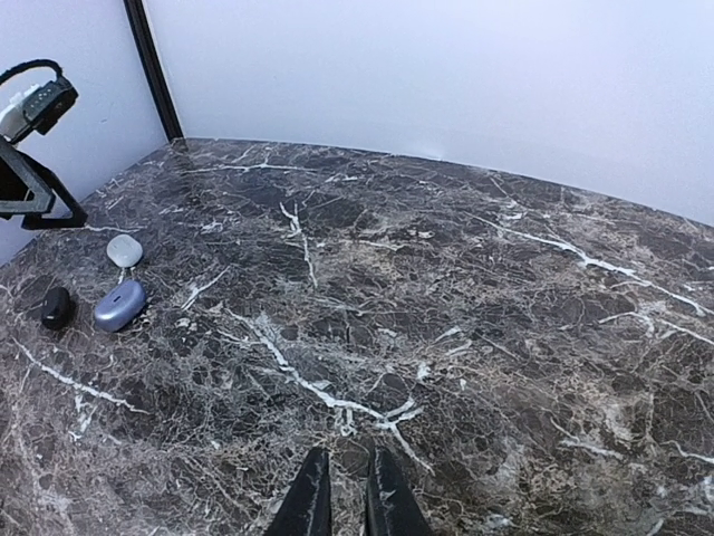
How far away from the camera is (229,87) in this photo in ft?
2.17

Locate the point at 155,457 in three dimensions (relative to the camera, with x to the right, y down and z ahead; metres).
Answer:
(-0.142, 0.140, 0.237)

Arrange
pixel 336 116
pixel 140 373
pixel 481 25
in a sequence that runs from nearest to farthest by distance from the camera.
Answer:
pixel 140 373, pixel 481 25, pixel 336 116

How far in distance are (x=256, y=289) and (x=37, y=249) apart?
47.5cm

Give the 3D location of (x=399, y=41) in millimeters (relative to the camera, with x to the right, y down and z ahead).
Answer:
(73, -310, 456)

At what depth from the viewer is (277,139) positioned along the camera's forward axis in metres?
0.69

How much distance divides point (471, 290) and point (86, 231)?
0.57 meters

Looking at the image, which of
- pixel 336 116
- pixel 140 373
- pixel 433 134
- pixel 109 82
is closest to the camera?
pixel 140 373

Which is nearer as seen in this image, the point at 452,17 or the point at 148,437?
the point at 148,437

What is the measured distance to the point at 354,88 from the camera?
54.0 cm

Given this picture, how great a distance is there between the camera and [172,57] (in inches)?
26.70

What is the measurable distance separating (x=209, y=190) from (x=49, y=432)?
1.307ft

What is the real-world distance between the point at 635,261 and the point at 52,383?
0.60 m

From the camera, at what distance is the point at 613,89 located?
0.35 meters

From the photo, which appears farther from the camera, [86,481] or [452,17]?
[452,17]

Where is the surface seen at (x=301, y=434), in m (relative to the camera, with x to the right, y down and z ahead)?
(-0.031, 0.113, 0.244)

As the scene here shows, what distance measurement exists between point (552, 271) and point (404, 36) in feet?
1.18

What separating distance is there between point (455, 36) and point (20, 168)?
0.49 m

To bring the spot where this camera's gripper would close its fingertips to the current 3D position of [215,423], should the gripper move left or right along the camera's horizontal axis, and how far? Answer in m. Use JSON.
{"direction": "left", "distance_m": 0.097}

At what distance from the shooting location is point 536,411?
229 millimetres

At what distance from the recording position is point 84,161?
65.1 centimetres

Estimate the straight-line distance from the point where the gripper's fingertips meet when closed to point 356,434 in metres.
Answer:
0.16

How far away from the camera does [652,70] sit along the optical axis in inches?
12.00

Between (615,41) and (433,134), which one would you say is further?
(433,134)

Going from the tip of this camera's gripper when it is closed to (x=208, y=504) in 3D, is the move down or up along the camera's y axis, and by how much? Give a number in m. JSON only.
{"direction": "down", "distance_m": 0.103}

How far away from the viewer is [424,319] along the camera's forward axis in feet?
1.01

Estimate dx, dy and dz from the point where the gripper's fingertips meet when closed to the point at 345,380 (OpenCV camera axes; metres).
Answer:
(-0.001, 0.030, 0.180)
